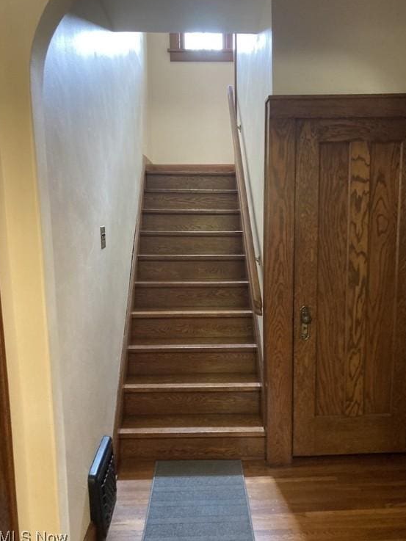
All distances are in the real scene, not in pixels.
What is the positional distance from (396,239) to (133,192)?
6.56ft

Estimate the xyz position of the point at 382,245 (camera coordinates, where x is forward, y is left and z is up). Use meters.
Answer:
(2.10, -0.98, 0.14)

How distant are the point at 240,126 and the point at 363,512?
3023 mm

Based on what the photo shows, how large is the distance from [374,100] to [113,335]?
6.22 ft

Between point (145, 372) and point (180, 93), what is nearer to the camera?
point (145, 372)

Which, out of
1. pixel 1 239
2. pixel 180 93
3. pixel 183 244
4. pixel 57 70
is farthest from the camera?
pixel 180 93

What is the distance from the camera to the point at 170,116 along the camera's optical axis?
4802 mm

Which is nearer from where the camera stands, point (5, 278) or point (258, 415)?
point (5, 278)

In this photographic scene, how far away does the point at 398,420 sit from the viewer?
221 cm

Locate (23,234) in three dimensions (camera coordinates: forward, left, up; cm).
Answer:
(120, 56, 11)

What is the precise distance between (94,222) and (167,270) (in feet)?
4.42

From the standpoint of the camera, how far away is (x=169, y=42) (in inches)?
185

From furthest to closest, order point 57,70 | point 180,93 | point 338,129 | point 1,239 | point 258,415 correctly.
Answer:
point 180,93
point 258,415
point 338,129
point 57,70
point 1,239

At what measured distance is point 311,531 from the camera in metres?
1.74

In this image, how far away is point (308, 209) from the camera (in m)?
2.06

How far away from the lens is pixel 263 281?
2.20 m

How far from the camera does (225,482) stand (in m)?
2.05

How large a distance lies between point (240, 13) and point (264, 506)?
2.54 m

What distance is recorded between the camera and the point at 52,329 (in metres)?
1.28

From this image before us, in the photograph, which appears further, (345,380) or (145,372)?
(145,372)

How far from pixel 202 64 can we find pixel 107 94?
302cm

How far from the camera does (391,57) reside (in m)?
1.97

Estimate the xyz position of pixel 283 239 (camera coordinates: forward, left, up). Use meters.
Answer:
(2.07, -0.43, 0.17)
